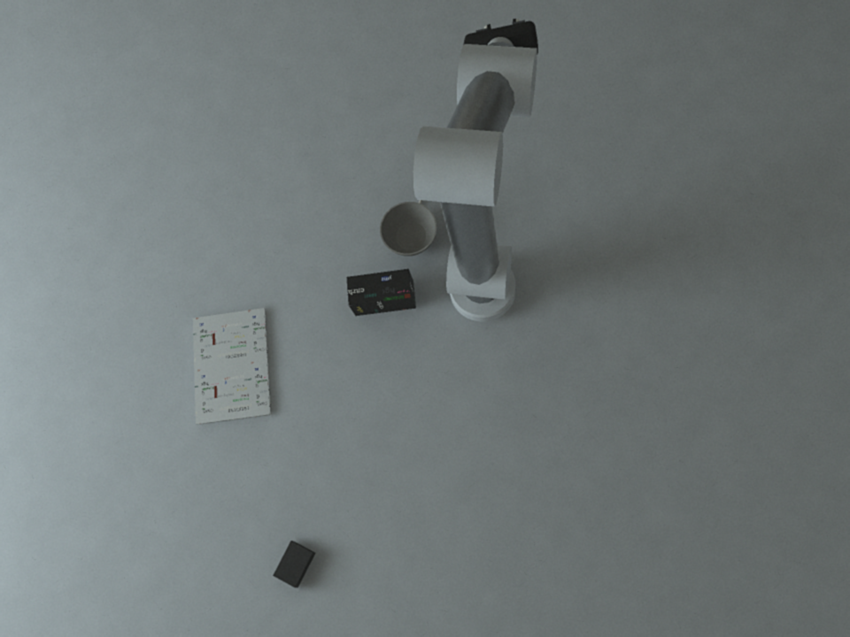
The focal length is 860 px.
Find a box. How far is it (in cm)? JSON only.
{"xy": [381, 292], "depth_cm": 171.5}
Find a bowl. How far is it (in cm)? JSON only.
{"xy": [408, 228], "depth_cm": 182.4}
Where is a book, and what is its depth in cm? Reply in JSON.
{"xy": [231, 366], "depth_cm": 177.6}
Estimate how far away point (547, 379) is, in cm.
169.9
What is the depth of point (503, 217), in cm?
181.1
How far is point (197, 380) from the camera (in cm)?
177.5
